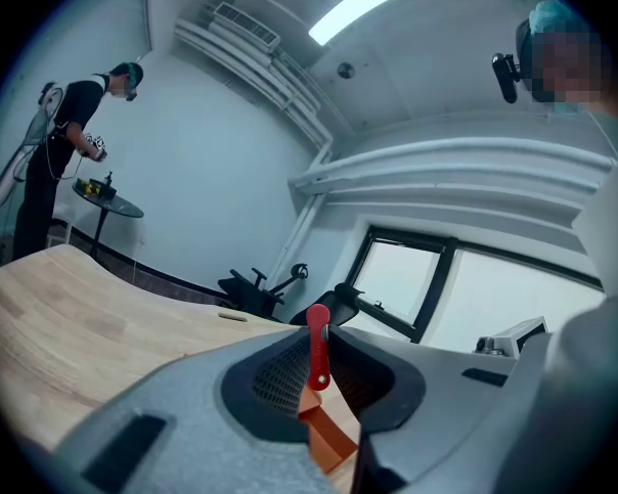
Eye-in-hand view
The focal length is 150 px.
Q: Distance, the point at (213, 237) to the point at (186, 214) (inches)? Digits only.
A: 16.8
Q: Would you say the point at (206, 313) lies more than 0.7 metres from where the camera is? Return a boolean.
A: false
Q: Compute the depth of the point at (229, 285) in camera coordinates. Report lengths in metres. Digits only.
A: 1.440
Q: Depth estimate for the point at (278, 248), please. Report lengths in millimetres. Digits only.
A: 2301
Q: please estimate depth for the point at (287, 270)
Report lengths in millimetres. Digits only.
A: 1941
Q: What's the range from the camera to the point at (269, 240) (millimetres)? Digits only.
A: 2199
